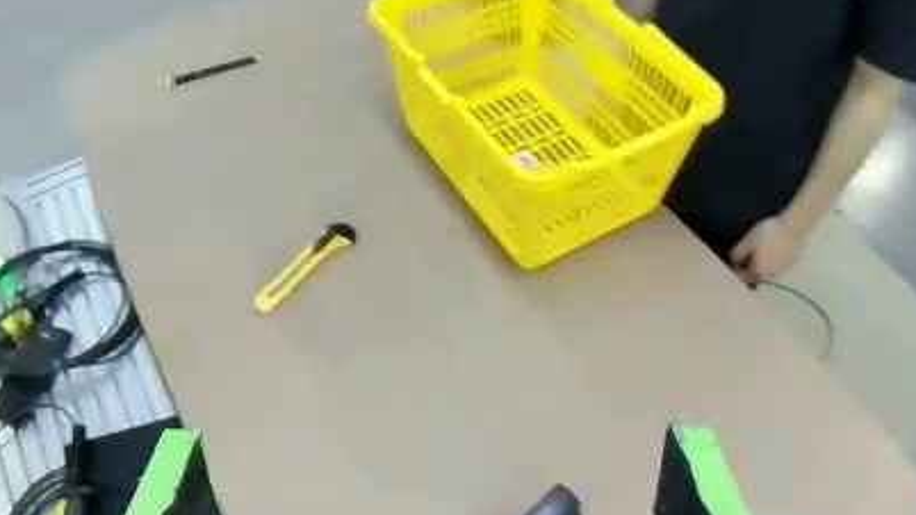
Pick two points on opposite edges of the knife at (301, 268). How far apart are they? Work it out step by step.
True span ≈ 14.5 cm
Opposite edges: (255, 307), (351, 227)
Span in the image = √((351 − 255)² + (307 − 227)²) = 125 px
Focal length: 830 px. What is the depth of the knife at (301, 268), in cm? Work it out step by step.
Distance = focal length × true span ÷ span in the image = 830 × 14.5 ÷ 125 = 96.3 cm
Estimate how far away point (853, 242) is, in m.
2.10
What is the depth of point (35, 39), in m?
2.75
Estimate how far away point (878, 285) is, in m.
2.00
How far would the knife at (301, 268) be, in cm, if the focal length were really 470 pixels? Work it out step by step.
Distance = focal length × true span ÷ span in the image = 470 × 14.5 ÷ 125 = 54.5 cm
